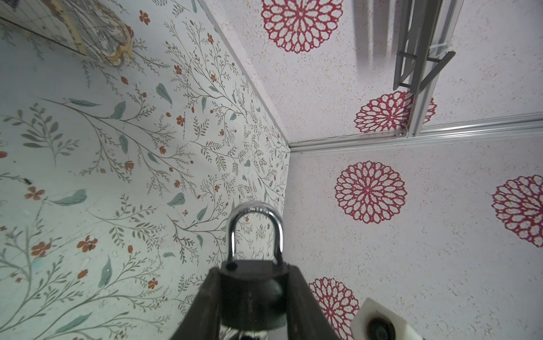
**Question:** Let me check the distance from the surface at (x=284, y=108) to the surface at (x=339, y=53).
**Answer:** The estimated distance from the surface at (x=339, y=53) to the surface at (x=284, y=108) is 9.4in.

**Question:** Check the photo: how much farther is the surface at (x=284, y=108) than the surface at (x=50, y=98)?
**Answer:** With the surface at (x=50, y=98) set to zero depth, the surface at (x=284, y=108) sits at 18.8in.

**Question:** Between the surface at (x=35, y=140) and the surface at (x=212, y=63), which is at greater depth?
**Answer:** In this photo, of the surface at (x=35, y=140) and the surface at (x=212, y=63), the more distant one is the surface at (x=212, y=63).

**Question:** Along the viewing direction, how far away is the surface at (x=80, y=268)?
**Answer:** The z-distance from the camera to the surface at (x=80, y=268) is 8.1in.

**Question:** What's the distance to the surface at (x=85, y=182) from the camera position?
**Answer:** From where the picture was taken, the surface at (x=85, y=182) is about 8.4in away.

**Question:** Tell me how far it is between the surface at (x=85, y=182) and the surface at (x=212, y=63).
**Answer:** The vector from the surface at (x=85, y=182) to the surface at (x=212, y=63) has a length of 12.1in.

